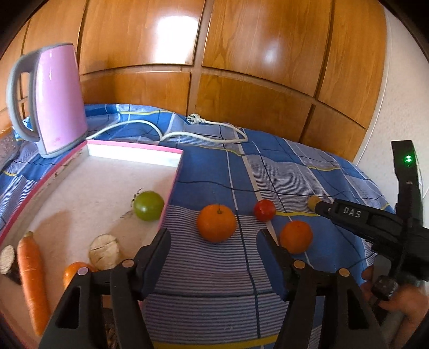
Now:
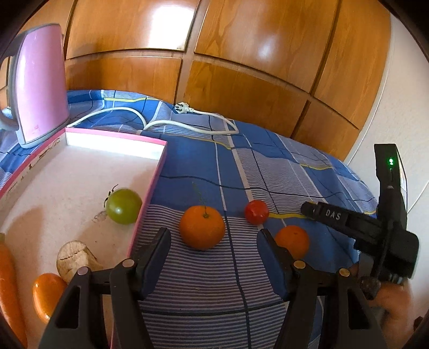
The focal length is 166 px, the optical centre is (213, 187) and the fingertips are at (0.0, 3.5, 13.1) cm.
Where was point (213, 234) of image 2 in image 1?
[226, 228]
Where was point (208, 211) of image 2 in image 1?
[222, 208]
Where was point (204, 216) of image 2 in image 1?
[218, 212]
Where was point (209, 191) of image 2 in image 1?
[222, 193]
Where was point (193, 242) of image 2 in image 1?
[208, 236]
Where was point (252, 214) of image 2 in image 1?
[260, 212]
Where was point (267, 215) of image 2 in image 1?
[274, 213]
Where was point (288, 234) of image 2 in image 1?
[292, 229]
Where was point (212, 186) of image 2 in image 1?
[224, 189]
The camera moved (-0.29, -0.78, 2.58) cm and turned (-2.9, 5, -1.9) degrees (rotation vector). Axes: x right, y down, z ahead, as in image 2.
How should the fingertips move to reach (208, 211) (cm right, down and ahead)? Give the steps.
Match in image 1: (222, 208)
Lens distortion: small
Without the rotation = (222, 208) rotated by (2.9, -5, 1.9) degrees = (207, 200)
Disparity in y = 200 − 211 = -11 px
Pixels from centre = 200 − 187 = 13 px
Depth = (focal length × move down − pixels from centre × move ahead) ÷ disparity = (166 × (-0.78) − 13 × 2.58) ÷ (-11) = (-129.48 − 33.54) ÷ (-11) = -163.02 ÷ (-11) = 14.8 cm
Right of the camera = (x − centre x) × depth ÷ focal length = (208 − 213) × 14.8 ÷ 166 = -0.4 cm
Down from the camera = (y − centre y) × depth ÷ focal length = (211 − 187) × 14.8 ÷ 166 = 2.1 cm
Offset = (right, down, depth) − fingertips = (-0.4, 2.1, 14.8) − (0.0, 3.5, 13.1) = (-0.4, -1.4, 1.7) cm
Would closing now pinch that exact spot? no
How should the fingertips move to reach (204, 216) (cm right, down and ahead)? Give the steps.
Match in image 1: (218, 212)
Lens distortion: small
Without the rotation = (218, 212) rotated by (2.9, -5, 1.9) degrees = (203, 203)
Disparity in y = 203 − 216 = -13 px
Pixels from centre = 203 − 187 = 16 px
Depth = (focal length × move down − pixels from centre × move ahead) ÷ disparity = (166 × (-0.78) − 16 × 2.58) ÷ (-13) = (-129.48 − 41.28) ÷ (-13) = -170.76 ÷ (-13) = 13.1 cm
Right of the camera = (x − centre x) × depth ÷ focal length = (204 − 213) × 13.1 ÷ 166 = -0.7 cm
Down from the camera = (y − centre y) × depth ÷ focal length = (216 − 187) × 13.1 ÷ 166 = 2.3 cm
Offset = (right, down, depth) − fingertips = (-0.7, 2.3, 13.1) − (0.0, 3.5, 13.1) = (-0.7, -1.2, 0.0) cm
Would closing now pinch that exact spot? maybe
